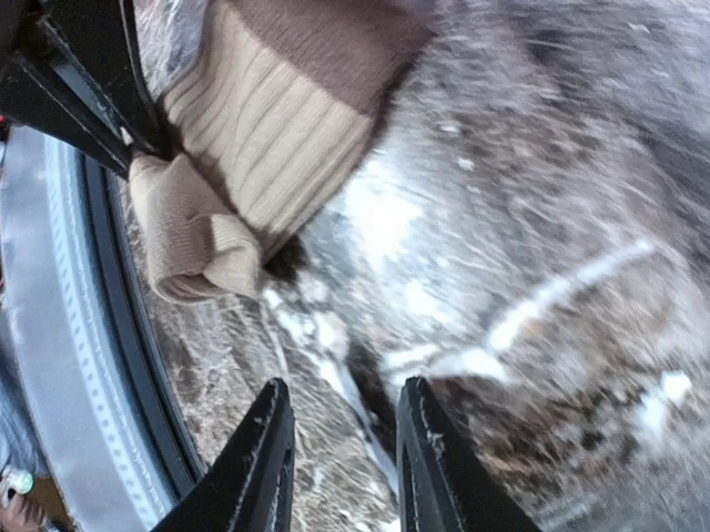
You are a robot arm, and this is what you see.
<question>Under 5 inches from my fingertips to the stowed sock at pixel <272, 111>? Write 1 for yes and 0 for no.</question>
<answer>1</answer>
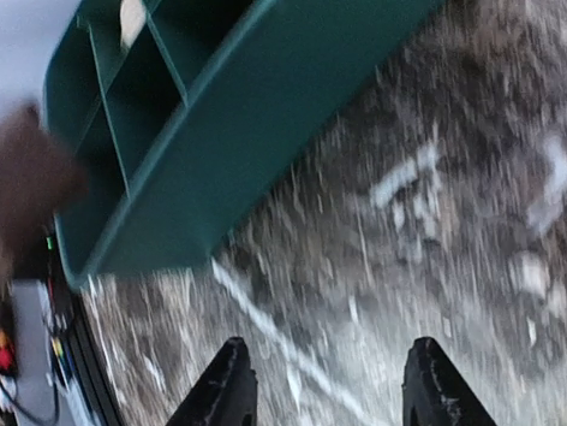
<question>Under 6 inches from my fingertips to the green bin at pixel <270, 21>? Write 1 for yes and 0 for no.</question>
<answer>1</answer>
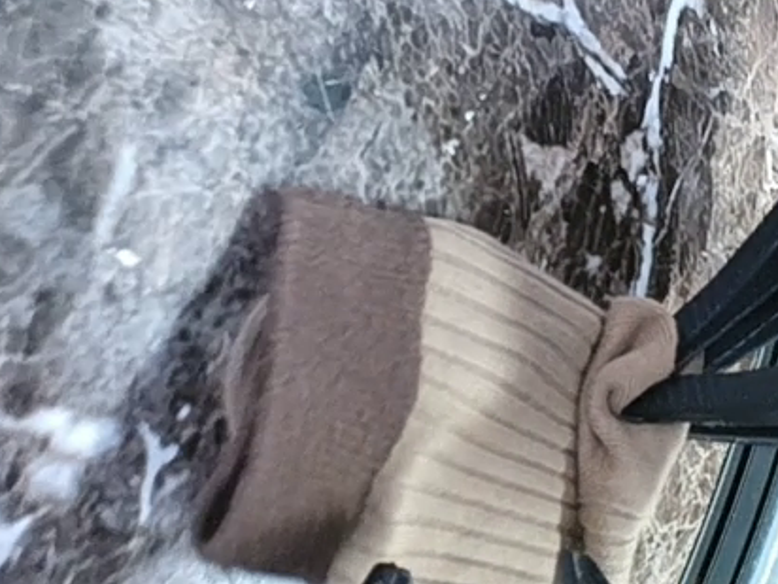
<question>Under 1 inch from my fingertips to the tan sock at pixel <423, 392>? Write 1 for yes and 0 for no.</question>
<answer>0</answer>
